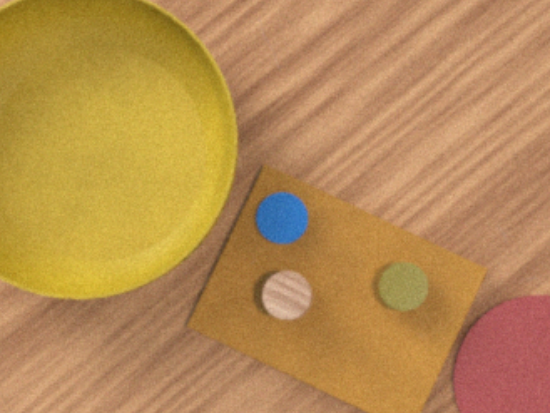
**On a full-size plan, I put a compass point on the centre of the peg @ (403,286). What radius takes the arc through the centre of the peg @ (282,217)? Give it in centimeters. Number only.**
8.0

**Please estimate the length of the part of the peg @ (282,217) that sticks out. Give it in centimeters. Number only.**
0.7

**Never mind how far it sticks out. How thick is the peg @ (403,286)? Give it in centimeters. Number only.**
2.8

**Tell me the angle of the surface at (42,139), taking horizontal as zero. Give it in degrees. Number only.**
0

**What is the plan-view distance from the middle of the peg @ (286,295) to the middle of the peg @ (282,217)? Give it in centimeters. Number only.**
4.5

